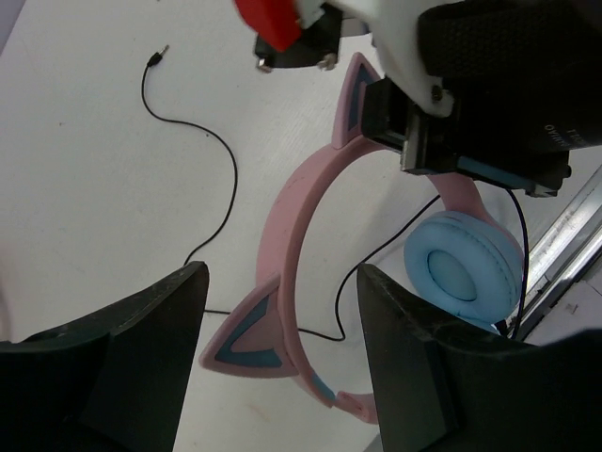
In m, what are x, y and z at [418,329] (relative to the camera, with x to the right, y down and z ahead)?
(0.027, 0.021, 0.079)

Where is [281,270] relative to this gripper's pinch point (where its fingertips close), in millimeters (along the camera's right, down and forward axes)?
(0, 2, 23)

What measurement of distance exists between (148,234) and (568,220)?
0.414m

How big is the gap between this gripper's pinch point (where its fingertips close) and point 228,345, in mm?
45

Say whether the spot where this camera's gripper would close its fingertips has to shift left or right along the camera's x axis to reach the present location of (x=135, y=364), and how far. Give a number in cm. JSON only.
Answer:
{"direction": "left", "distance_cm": 3.2}

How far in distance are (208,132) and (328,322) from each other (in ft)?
0.788

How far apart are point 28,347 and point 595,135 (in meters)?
0.156

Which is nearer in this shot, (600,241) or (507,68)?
(507,68)

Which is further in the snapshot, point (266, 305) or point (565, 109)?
point (266, 305)

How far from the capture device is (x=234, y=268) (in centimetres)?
39.1

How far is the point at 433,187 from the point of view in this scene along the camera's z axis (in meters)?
0.326

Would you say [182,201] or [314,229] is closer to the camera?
[314,229]

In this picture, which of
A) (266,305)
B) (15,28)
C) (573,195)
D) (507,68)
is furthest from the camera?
(15,28)

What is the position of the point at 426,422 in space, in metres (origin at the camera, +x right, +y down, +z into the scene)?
(0.025, 0.037, 0.069)

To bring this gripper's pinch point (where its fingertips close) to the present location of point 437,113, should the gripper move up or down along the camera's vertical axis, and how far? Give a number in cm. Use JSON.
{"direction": "up", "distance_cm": 5.5}

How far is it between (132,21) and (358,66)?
0.383 m

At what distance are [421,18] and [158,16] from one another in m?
0.432

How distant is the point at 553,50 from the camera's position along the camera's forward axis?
0.321 ft

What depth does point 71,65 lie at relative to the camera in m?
0.482

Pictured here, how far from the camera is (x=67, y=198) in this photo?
1.568 feet

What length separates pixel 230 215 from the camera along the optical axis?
394 millimetres

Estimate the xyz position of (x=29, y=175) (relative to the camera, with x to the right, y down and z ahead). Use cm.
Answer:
(-36.5, -7.4, 50.4)

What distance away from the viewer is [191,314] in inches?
5.04

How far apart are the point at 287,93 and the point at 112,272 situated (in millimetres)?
297

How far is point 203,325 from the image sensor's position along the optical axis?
15.86 inches

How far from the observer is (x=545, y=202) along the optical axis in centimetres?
29.6

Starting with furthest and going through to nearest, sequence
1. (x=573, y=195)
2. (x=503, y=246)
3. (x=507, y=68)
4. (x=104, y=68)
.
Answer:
(x=104, y=68) → (x=573, y=195) → (x=503, y=246) → (x=507, y=68)
